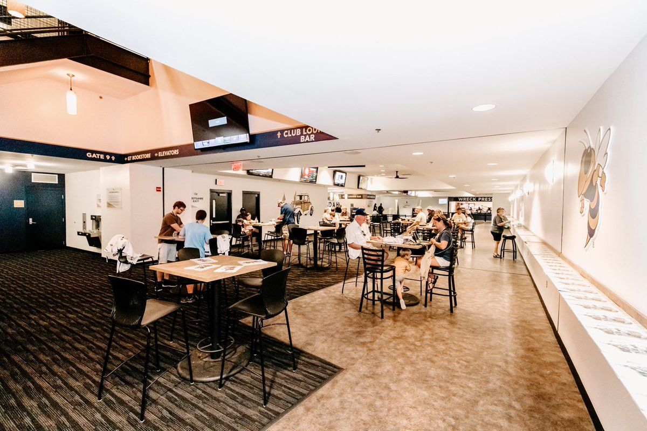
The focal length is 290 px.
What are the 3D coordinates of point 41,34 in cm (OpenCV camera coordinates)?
(-491, -315, 510)

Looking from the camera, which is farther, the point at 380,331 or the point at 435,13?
the point at 380,331

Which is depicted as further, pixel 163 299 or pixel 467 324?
pixel 163 299

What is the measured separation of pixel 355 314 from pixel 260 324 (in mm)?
1964

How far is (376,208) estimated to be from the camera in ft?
72.4

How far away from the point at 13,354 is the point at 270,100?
375 centimetres

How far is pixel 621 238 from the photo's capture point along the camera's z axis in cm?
216

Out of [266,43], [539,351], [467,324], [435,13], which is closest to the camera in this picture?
[435,13]

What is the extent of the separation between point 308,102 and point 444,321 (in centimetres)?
336

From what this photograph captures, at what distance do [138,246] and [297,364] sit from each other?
6320 mm

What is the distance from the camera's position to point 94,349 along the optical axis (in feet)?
10.5

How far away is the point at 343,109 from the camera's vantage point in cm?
318

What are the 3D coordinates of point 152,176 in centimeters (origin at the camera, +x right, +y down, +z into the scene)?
(-449, -102, 768)

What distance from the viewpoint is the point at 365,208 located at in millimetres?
21672

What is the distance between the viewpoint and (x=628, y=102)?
6.74 ft

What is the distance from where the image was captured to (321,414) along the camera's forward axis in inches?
88.6

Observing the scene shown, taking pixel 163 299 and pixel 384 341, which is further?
pixel 163 299

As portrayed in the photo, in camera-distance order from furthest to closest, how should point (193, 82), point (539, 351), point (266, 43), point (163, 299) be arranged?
point (193, 82)
point (163, 299)
point (539, 351)
point (266, 43)

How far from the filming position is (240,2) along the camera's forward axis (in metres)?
1.51

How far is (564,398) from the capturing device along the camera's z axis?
246 centimetres

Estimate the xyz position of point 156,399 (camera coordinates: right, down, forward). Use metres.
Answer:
(-1.37, 1.51, 2.40)

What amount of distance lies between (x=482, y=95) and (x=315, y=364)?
3.04 m

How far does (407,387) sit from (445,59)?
2672 millimetres
